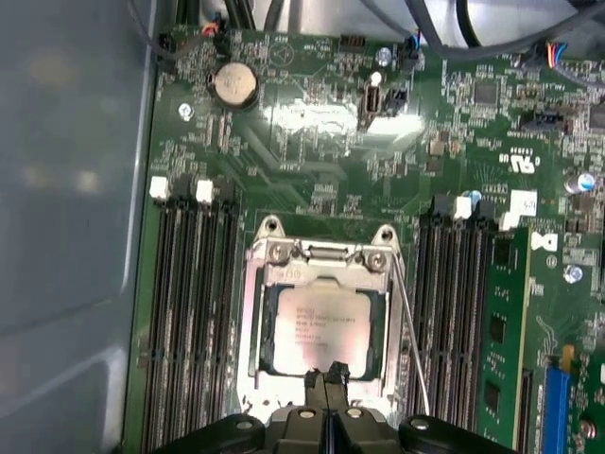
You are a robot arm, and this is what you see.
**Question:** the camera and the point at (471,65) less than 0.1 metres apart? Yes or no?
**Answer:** No

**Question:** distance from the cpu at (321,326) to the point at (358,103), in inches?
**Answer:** Approx. 4.3 inches

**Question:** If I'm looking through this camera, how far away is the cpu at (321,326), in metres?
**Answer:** Approx. 0.173 metres

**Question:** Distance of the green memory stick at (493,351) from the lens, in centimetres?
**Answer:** Approx. 16.6 centimetres

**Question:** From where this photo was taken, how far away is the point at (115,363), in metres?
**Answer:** Approx. 0.175 metres

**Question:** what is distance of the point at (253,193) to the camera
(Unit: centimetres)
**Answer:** Approx. 18.3 centimetres

